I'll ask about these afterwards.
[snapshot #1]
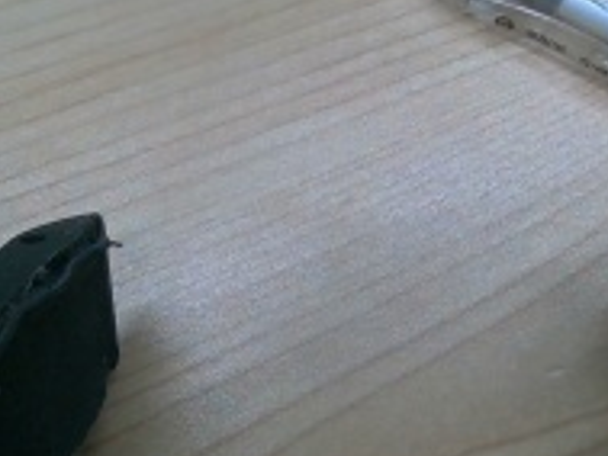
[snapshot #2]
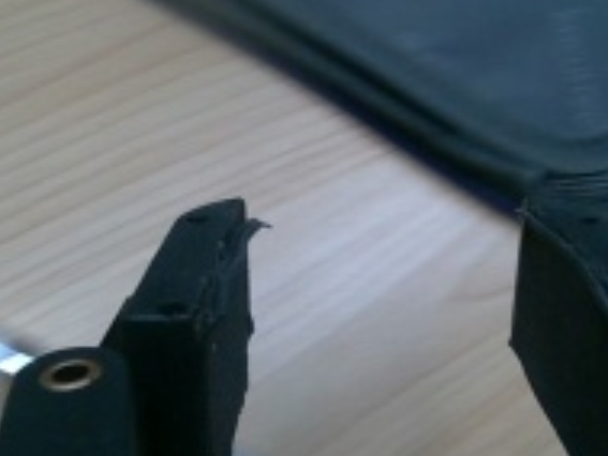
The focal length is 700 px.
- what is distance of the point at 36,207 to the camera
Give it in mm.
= 178
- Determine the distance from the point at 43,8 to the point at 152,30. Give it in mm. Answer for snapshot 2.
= 37
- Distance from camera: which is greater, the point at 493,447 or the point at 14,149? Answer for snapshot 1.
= point at 14,149
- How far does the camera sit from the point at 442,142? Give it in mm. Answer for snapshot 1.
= 119
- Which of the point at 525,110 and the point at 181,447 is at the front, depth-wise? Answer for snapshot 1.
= point at 181,447
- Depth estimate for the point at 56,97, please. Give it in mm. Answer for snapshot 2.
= 200
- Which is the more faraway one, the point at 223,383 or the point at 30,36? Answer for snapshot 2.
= point at 30,36
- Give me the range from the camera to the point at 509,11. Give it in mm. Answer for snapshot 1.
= 129
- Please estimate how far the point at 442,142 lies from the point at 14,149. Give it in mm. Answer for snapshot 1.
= 73
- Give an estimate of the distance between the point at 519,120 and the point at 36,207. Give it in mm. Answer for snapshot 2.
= 137
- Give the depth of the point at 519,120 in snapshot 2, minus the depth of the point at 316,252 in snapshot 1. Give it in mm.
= 96
